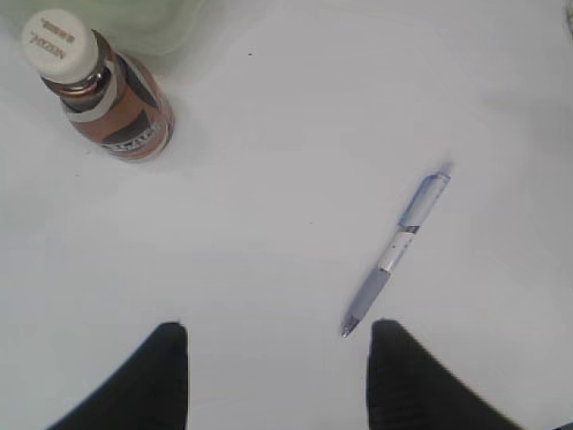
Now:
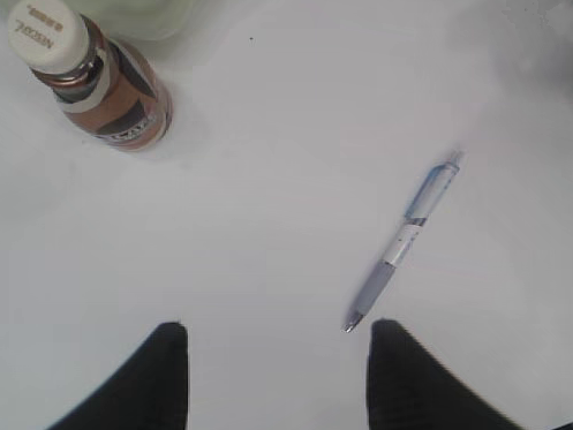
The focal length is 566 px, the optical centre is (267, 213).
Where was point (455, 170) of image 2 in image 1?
[447, 179]
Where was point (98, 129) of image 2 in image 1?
[104, 138]
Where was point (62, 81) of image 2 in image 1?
[72, 90]
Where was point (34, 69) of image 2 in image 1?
[45, 78]
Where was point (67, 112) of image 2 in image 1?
[74, 122]
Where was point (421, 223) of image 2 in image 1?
[414, 230]
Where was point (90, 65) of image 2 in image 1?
[98, 75]
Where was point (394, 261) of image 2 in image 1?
[389, 267]
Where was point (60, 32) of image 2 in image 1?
[72, 44]
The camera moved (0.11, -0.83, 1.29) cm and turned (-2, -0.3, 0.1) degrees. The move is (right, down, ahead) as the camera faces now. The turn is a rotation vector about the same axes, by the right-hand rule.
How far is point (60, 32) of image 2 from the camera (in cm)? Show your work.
In image 1: (72, 44)
Lens distortion: small
Without the rotation = (72, 44) rotated by (2, 0.3, -0.1) degrees = (73, 23)
Parallax in x = 73 - 60 = 13 px
Pixels from centre = 73 - 267 = -194 px
Depth = (focal length * move right - pixels from centre * move ahead) / parallax = (566 * 0.11 - (-194) * 1.29) / 13 = (62.26 - (-250.26)) / 13 = 312.52 / 13 = 24.0 cm
